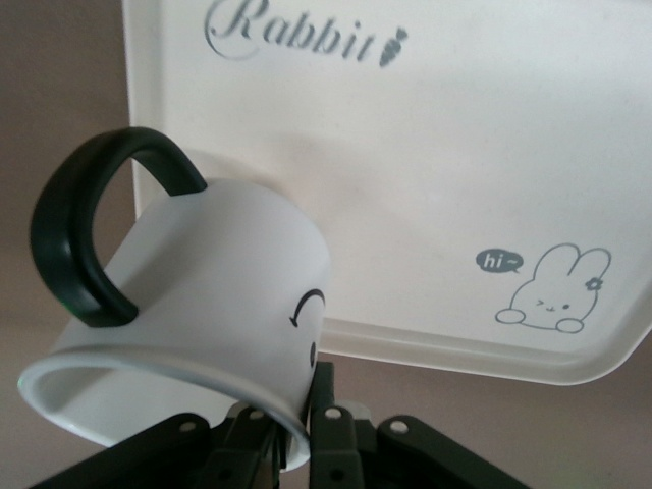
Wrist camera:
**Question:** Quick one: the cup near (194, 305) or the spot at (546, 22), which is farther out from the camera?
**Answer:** The spot at (546, 22)

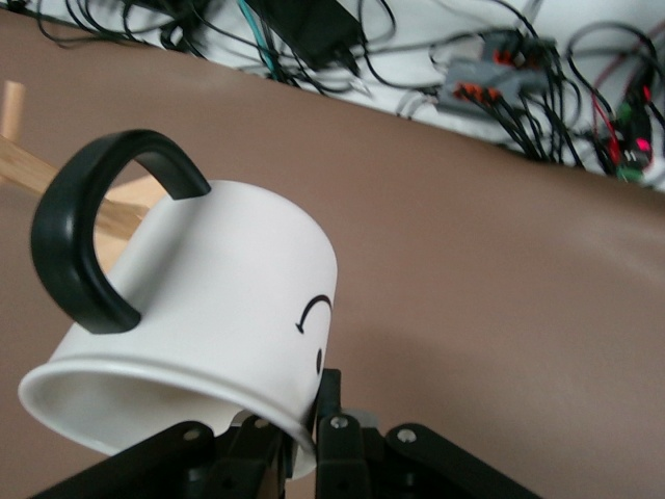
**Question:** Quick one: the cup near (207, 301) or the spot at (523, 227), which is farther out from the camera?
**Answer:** The spot at (523, 227)

